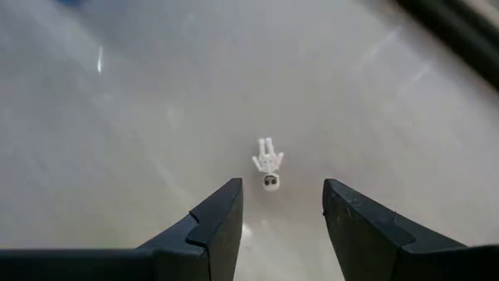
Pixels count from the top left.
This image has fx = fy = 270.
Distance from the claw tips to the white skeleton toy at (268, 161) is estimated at 78 millimetres.
